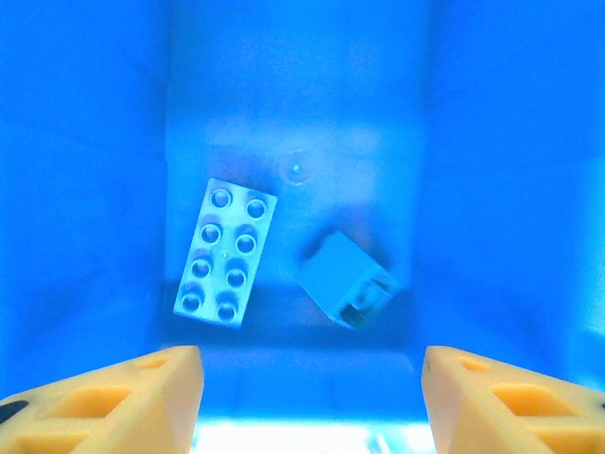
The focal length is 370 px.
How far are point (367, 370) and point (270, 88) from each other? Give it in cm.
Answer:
14.4
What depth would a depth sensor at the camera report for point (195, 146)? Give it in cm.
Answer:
18.0
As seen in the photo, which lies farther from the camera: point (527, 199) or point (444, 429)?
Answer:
point (527, 199)
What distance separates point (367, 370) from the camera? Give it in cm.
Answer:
17.7
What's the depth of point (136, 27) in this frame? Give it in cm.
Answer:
13.7
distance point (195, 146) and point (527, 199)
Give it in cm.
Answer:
14.2
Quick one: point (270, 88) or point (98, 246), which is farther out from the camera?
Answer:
point (270, 88)
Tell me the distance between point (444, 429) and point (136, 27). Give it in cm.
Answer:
16.2
